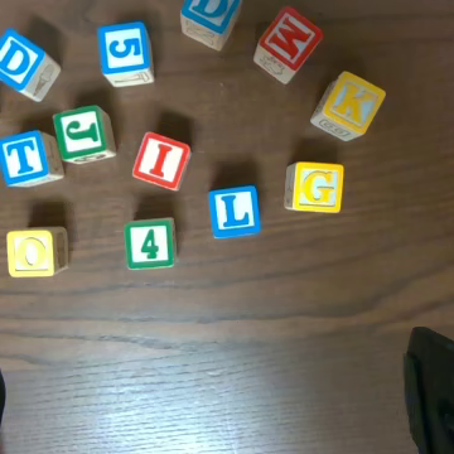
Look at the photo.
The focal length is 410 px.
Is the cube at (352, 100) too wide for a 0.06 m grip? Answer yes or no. No.
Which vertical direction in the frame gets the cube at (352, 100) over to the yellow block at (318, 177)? down
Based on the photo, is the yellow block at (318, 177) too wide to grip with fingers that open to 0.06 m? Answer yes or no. No.
